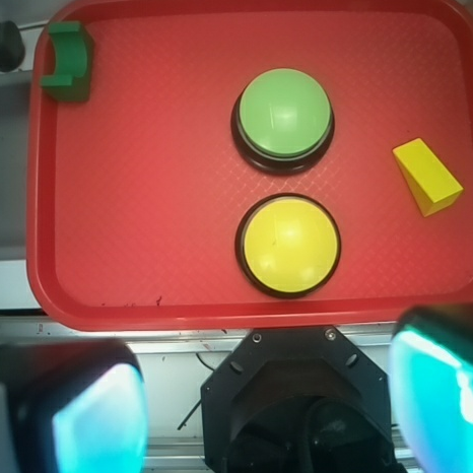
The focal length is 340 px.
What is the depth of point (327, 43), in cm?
30.7
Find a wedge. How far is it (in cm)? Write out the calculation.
Position in the image: (428, 176)
Edges: (412, 140), (446, 207)
Span in pixels = sqrt((446 - 412)^2 + (207 - 140)^2) = 75 px
Actual span: about 6.7 cm
Distance = focal length * actual span / span in pixels = 340 * 6.7 / 75 = 30.4 cm
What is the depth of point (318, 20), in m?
0.31
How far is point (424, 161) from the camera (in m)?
0.29
